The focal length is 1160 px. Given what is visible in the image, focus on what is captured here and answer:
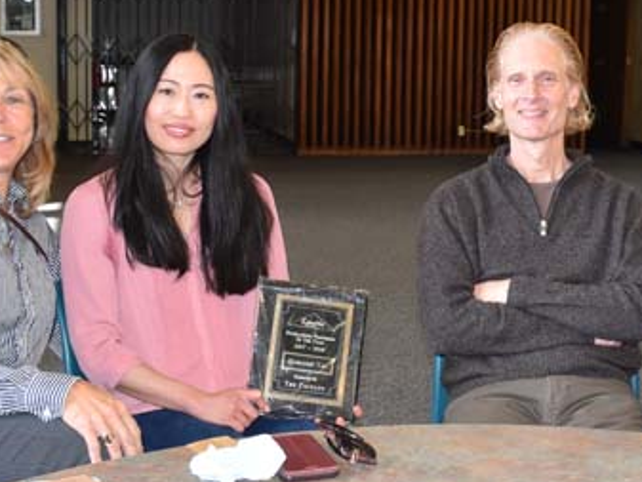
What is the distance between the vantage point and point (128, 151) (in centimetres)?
241

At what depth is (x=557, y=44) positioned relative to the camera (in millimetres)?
2535

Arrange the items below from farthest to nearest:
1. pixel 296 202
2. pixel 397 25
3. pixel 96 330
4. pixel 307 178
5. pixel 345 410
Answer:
pixel 397 25
pixel 307 178
pixel 296 202
pixel 96 330
pixel 345 410

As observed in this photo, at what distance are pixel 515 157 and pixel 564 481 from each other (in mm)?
1122

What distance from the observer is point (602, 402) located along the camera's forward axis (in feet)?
7.57

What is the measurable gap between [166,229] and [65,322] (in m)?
0.28

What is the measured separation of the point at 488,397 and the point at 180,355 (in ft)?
2.06

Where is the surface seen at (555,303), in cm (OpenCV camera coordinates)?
(48, 13, 237)

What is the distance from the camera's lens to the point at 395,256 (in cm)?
699

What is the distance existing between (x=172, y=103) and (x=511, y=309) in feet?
2.66

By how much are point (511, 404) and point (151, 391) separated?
71 centimetres

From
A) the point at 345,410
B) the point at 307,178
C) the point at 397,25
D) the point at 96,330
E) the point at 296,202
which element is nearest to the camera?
the point at 345,410

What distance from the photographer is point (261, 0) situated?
16378 mm

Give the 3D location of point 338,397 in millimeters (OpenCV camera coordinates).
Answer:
(29, 250, 1892)

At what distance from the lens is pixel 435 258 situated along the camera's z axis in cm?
246

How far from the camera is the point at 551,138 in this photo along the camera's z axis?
2.52m

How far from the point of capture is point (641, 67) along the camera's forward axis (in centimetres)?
1458

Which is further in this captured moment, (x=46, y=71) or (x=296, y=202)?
(x=46, y=71)

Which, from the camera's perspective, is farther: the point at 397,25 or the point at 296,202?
the point at 397,25

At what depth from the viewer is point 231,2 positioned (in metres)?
17.1

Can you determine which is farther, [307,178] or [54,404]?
[307,178]

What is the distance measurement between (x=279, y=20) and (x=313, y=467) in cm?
1393

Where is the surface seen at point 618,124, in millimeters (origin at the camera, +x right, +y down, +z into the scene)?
(3968, -1551, 15196)
